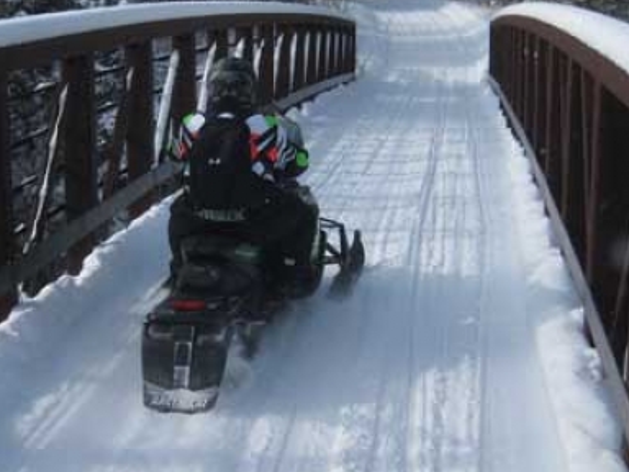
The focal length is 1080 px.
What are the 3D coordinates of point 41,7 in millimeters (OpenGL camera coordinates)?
(-6446, 5404, -25170)

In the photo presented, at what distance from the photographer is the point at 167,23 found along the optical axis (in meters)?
7.23

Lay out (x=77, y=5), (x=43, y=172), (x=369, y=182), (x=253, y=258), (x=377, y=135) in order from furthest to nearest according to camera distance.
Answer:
(x=77, y=5) > (x=377, y=135) > (x=369, y=182) > (x=43, y=172) > (x=253, y=258)

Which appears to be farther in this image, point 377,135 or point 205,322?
point 377,135

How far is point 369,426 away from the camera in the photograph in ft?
13.2

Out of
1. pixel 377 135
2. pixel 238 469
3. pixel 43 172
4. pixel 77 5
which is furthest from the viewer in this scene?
pixel 77 5

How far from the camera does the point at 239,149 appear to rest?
180 inches

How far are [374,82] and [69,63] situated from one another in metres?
13.4

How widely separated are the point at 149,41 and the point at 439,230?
2231 millimetres

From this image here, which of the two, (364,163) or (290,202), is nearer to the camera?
(290,202)

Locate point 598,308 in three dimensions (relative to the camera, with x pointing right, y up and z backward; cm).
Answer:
(109, -28, -426)

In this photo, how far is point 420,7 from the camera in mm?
50771

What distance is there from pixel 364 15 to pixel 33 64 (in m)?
40.1

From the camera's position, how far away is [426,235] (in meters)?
6.94

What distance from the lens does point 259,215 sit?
464 centimetres

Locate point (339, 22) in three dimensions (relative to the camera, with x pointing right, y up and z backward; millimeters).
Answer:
(421, 3556, -17984)

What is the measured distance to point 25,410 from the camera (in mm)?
4067

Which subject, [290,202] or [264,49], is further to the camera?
[264,49]

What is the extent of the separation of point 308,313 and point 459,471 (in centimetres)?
173

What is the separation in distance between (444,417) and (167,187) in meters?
4.33

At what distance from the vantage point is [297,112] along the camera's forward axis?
13.2 m

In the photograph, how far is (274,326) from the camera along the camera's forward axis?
5.08m

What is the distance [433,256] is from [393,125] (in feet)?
21.1
